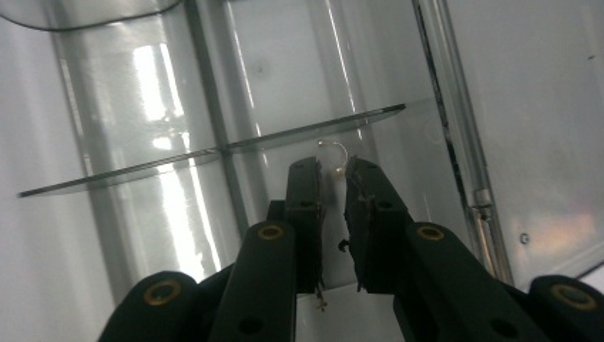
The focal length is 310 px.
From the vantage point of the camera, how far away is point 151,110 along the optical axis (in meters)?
0.11

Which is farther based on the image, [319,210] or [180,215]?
[180,215]

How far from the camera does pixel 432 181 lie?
0.12 metres

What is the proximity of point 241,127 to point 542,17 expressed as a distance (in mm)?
130

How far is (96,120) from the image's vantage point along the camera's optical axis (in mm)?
113

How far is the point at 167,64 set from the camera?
0.11m

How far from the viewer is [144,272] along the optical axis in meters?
0.11

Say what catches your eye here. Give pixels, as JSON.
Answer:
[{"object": "small pearl earring", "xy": [339, 171]}]

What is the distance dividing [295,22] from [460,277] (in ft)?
0.34

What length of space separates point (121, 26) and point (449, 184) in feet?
0.45

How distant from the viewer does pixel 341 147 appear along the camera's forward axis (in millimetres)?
119

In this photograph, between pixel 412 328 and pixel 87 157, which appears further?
pixel 87 157

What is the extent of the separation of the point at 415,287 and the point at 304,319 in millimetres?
66

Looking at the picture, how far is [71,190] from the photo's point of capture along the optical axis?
11.2 cm

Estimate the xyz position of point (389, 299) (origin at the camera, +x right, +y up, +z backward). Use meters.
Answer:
(0.035, -0.051, -0.121)

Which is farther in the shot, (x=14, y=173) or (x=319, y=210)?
(x=14, y=173)

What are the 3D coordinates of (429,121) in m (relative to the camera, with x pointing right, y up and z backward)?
(0.049, 0.019, -0.119)

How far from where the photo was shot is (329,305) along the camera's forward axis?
0.12 m
